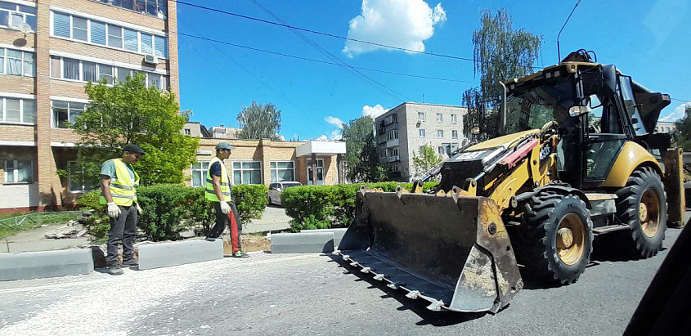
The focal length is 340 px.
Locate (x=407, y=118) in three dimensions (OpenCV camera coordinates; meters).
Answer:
(8.98, -7.09, 49.65)

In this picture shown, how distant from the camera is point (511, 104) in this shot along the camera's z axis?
6.07 m

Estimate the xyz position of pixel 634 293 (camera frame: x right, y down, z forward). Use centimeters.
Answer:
(317, 138, 377)

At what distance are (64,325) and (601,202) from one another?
6.56 meters

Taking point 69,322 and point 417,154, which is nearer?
point 69,322

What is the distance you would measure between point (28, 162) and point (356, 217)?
75.4ft

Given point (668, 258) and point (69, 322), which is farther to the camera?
point (69, 322)

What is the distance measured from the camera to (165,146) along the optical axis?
46.7 feet

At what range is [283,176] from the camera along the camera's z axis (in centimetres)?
2878

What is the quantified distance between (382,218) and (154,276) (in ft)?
11.3

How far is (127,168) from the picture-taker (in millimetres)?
5484

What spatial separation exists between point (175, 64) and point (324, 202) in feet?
70.0

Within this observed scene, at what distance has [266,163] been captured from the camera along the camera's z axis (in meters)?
27.7

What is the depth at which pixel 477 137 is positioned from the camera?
21.9 ft

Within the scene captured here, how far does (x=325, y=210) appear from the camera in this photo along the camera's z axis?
7.37 meters

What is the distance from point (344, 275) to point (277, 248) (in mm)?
1959

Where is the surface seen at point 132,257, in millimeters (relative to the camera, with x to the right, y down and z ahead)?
(-3415, 1445, 5517)

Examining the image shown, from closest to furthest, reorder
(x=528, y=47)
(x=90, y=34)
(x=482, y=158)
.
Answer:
1. (x=482, y=158)
2. (x=90, y=34)
3. (x=528, y=47)

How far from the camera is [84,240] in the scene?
316 inches

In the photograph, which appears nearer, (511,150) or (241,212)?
(511,150)

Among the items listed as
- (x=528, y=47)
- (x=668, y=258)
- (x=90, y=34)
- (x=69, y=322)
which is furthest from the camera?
(x=528, y=47)

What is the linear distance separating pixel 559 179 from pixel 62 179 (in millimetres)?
24752

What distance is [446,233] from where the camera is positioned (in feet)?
13.2
